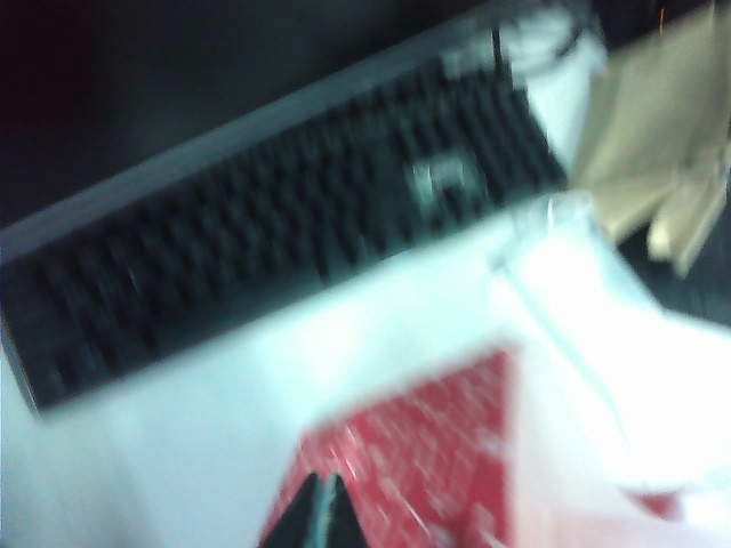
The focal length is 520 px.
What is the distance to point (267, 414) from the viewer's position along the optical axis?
1.175 feet

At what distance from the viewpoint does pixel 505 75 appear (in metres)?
0.46

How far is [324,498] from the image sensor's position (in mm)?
87

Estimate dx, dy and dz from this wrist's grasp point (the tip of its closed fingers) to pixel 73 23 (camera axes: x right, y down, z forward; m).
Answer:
(-0.083, -0.116, 0.065)

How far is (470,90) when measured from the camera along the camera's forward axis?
1.457ft

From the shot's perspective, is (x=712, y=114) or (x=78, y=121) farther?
(x=712, y=114)

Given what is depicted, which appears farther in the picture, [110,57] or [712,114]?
[712,114]

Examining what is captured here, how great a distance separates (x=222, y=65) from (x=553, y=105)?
0.41 m

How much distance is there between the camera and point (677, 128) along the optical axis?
0.42 metres

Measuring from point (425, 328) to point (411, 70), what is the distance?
0.21m

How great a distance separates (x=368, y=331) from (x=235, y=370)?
101mm

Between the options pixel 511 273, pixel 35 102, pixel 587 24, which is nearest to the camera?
pixel 35 102

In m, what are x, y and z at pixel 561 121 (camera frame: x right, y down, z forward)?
(0.190, -0.157, 0.530)

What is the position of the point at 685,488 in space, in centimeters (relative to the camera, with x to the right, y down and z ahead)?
(25.2, 17.2, 42.1)

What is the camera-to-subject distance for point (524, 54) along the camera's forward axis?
0.55 metres

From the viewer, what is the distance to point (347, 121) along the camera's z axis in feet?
1.32

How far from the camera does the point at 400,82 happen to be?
42.4 cm

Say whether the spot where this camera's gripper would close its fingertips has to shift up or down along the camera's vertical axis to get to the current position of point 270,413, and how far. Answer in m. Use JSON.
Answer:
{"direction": "down", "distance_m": 0.058}

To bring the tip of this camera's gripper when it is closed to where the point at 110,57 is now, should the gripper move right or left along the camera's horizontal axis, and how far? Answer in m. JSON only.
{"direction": "left", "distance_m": 0.082}

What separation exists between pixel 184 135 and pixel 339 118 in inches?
7.16

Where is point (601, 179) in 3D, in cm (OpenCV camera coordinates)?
(19.8, -8.4, 45.6)

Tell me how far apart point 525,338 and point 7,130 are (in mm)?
373

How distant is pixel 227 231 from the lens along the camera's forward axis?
355 millimetres

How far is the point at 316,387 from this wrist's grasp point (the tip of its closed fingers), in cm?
28.4

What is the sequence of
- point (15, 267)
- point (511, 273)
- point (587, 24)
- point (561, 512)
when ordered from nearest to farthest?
point (15, 267) → point (561, 512) → point (511, 273) → point (587, 24)

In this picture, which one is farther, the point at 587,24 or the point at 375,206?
the point at 587,24

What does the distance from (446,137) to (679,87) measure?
0.688ft
